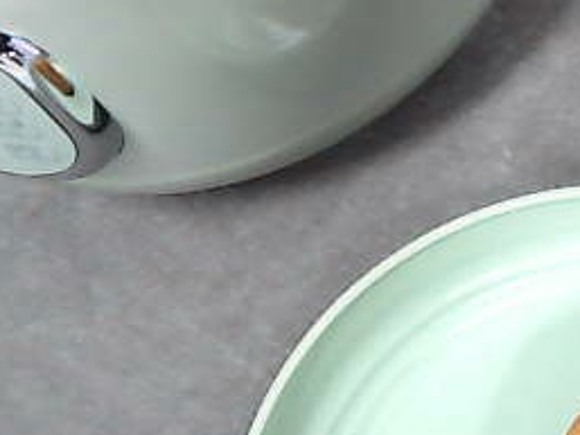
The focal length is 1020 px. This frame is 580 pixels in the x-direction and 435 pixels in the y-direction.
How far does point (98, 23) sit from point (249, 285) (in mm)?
111

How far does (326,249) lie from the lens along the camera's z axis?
0.327m

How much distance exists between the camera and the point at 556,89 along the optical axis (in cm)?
32.5

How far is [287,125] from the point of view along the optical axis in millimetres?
294

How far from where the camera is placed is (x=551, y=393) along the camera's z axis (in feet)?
0.919

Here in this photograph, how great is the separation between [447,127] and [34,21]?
0.461 ft

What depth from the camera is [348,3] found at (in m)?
0.267

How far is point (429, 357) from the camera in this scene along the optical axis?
292 millimetres

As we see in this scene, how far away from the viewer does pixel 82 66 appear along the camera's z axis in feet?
0.862

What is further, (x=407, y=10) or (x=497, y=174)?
(x=497, y=174)

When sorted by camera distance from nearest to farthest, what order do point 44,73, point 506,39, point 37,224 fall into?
1. point 44,73
2. point 506,39
3. point 37,224

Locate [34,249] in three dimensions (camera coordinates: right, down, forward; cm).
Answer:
(-9.0, 1.1, 36.5)

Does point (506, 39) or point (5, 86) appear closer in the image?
point (5, 86)

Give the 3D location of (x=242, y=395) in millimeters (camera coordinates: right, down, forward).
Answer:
(-15, 55, 315)

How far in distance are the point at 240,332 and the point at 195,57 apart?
99 mm

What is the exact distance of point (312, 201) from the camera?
0.336 metres

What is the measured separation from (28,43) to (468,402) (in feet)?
0.500

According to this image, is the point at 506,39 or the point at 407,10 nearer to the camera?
the point at 407,10

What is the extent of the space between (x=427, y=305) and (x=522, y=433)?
0.044 m

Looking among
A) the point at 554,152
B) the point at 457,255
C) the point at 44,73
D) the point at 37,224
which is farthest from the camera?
the point at 37,224

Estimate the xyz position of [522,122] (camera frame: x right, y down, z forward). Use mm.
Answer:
(74, -30, 323)

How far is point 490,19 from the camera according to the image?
0.344 m

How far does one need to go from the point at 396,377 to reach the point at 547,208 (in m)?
0.064
